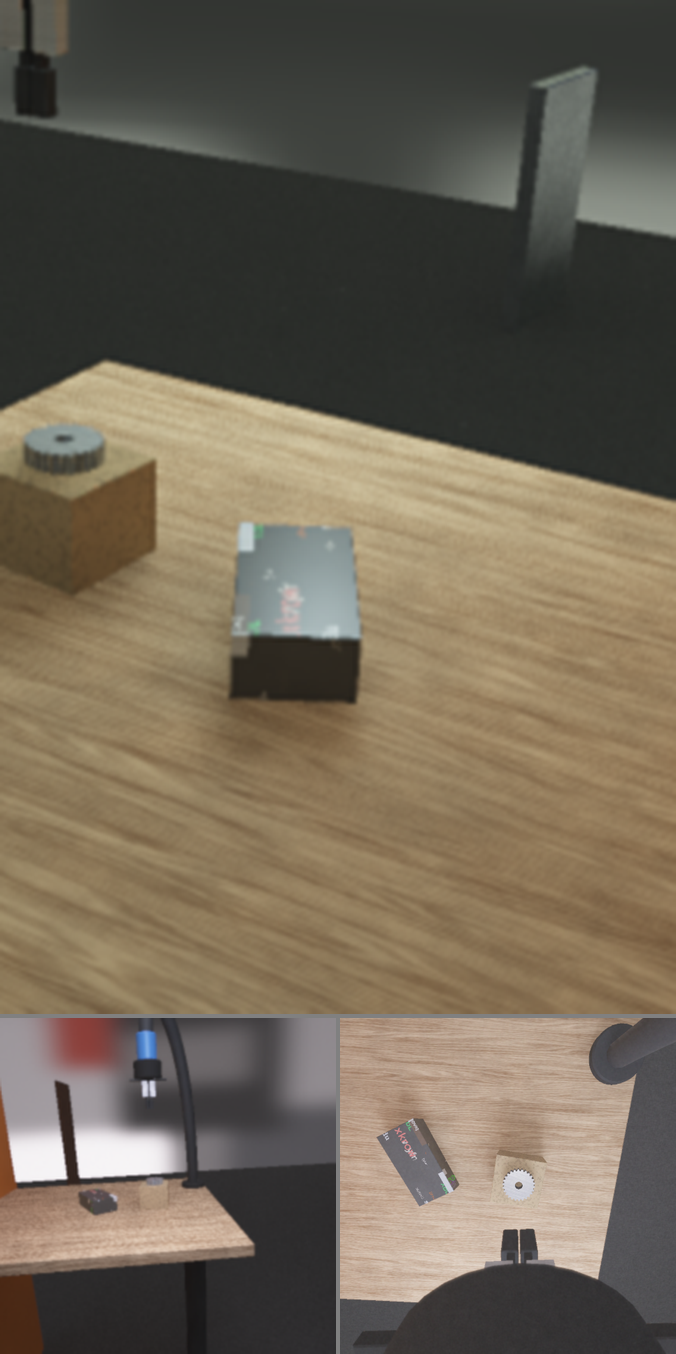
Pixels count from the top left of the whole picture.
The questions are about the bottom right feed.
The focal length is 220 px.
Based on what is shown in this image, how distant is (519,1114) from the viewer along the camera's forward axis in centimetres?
41.7

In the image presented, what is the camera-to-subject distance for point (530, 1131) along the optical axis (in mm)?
424

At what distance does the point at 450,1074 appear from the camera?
15.86 inches

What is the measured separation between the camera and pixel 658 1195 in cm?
126.4

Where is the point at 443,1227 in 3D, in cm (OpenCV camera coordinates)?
(-13.9, 8.9, 48.7)

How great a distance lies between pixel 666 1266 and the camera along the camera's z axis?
139.1cm

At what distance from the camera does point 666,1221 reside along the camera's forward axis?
4.285ft

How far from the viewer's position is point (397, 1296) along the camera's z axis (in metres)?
0.542

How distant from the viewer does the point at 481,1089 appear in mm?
408

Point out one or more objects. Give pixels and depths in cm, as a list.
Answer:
- gear (518,1190): 36.8 cm
- box (515,1163): 37.0 cm

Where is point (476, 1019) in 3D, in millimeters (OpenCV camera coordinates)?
(-52, -280, 378)

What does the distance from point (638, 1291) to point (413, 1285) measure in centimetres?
149.9

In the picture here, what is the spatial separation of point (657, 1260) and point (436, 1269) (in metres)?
1.439

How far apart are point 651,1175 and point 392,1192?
1301 mm
